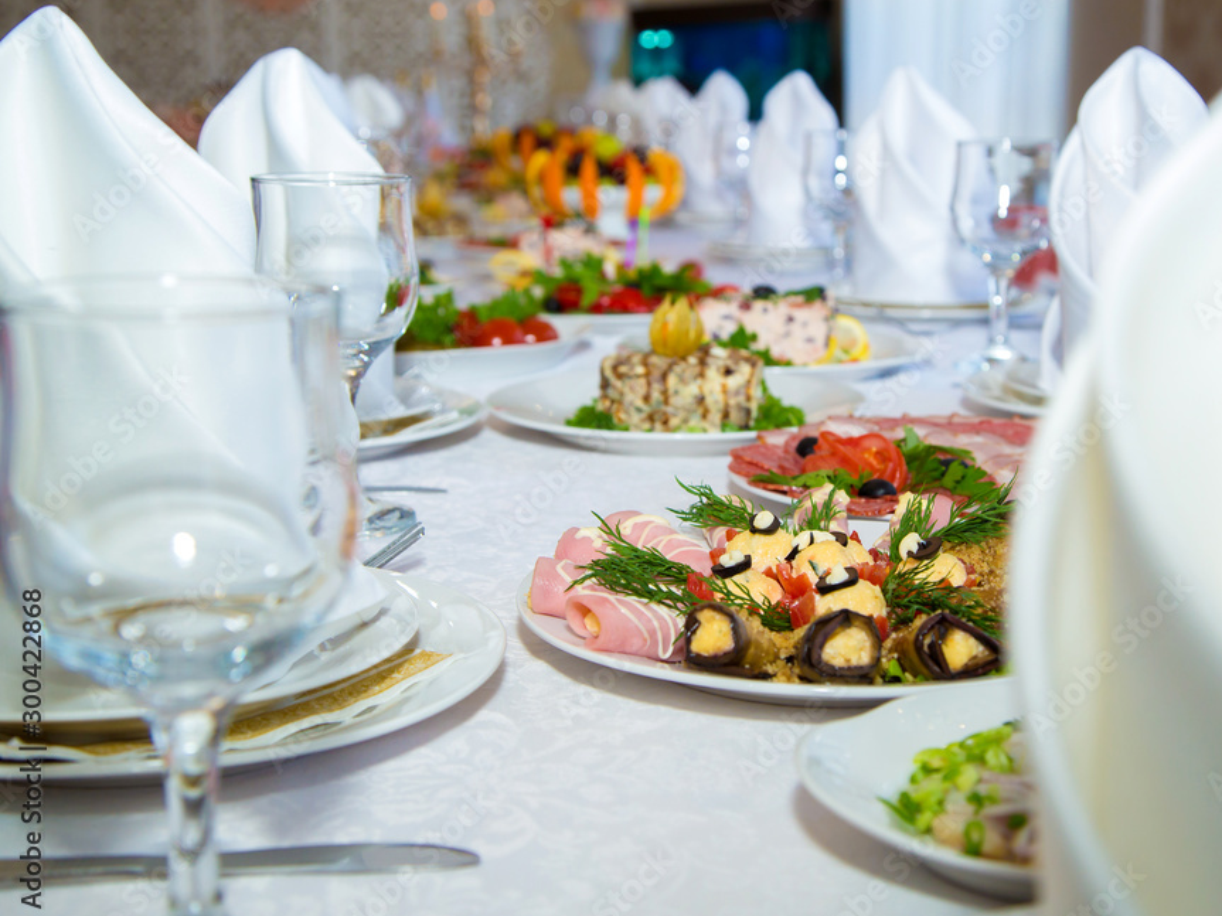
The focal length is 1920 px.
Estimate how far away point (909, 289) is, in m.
2.08
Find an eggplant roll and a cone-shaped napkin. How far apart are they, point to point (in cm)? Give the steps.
Eggplant roll: pixel (945, 649), depth ≈ 89.2 cm
Cone-shaped napkin: pixel (911, 198), depth ≈ 207.1 cm
Offset across the image ≈ 38.4 cm
Depth offset = 207.1 - 89.2 = 117.9 cm
Distance = √(offset across the image² + depth offset²) = √(38.4² + 117.9²) = 124.0 cm
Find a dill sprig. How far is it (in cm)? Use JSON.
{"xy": [639, 571], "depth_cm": 96.4}
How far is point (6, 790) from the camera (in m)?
0.83
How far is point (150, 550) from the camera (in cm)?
72.1
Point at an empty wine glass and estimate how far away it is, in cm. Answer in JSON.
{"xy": [347, 264], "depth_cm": 112.6}
